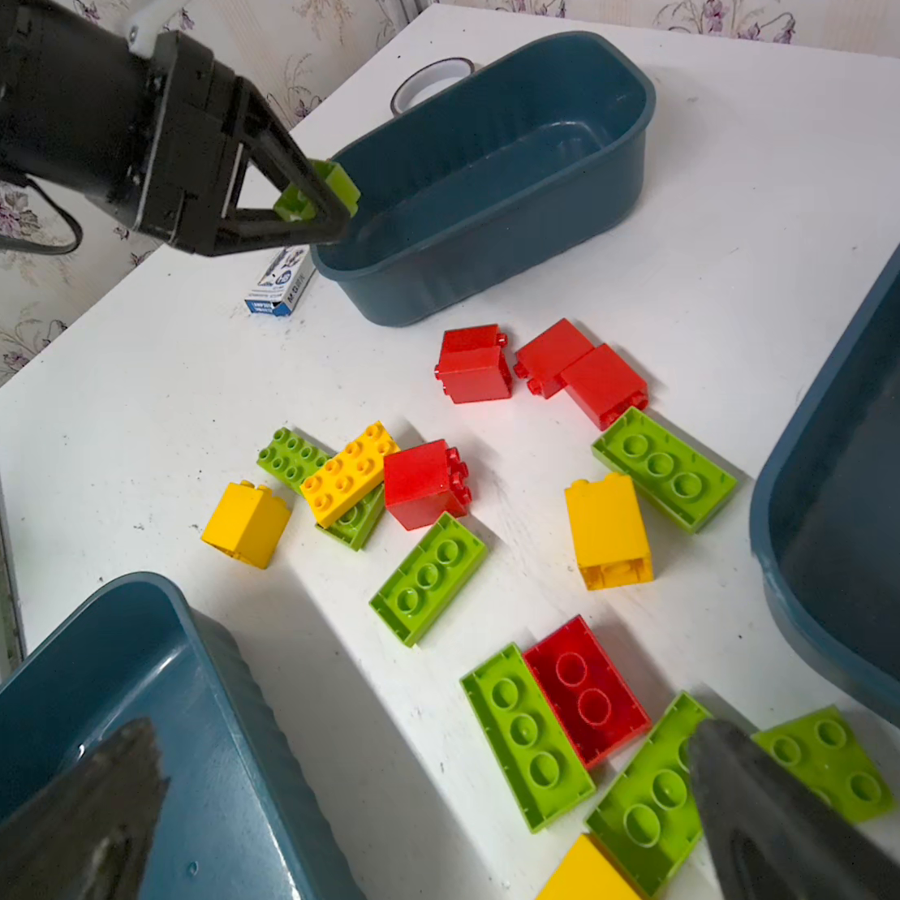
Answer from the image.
claw tip to the yellow lego at x=601, y=505 distance: 18.4 centimetres.
the yellow brick at x=337, y=488 left/right from fingers: Left: 4.6 centimetres.
approach-axis distance from the fingertips to the yellow brick at x=337, y=488: 21.9 centimetres.
